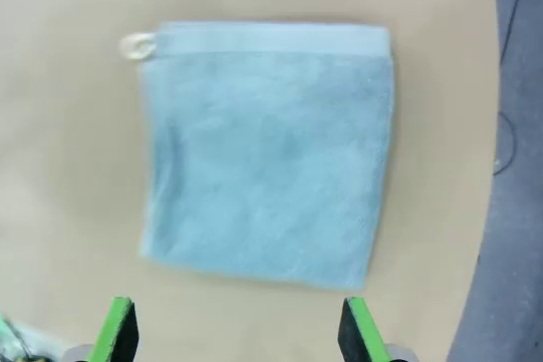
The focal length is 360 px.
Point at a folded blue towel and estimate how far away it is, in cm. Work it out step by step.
Position in the image: (267, 150)
Edges: (250, 278), (258, 22)
Span in the image = sqrt((258 - 250)^2 + (278 - 22)^2) = 256 px
True span: about 18.1 cm
Depth = focal length * true span / span in the image = 360 * 18.1 / 256 = 25.5 cm
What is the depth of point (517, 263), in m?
1.00
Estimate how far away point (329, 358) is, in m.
0.30
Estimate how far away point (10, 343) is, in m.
0.70
